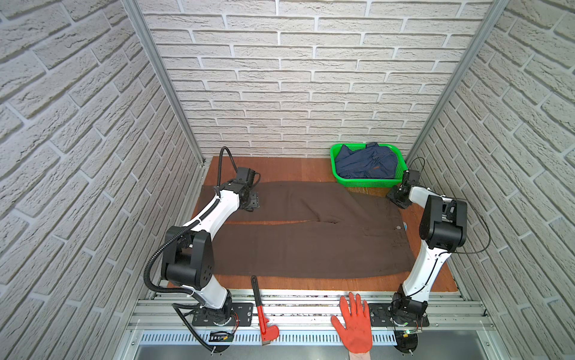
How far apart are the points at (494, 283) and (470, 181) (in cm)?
36.1
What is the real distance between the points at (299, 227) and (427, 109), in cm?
83.6
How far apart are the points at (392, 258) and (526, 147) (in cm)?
55.3
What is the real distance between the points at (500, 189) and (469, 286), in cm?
40.8
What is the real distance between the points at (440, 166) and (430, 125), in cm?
21.2
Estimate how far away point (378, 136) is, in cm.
115.8
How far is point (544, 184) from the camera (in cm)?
58.3
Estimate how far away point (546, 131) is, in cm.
58.1
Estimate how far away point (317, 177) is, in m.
1.171
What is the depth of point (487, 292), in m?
0.767
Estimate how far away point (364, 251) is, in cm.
91.7
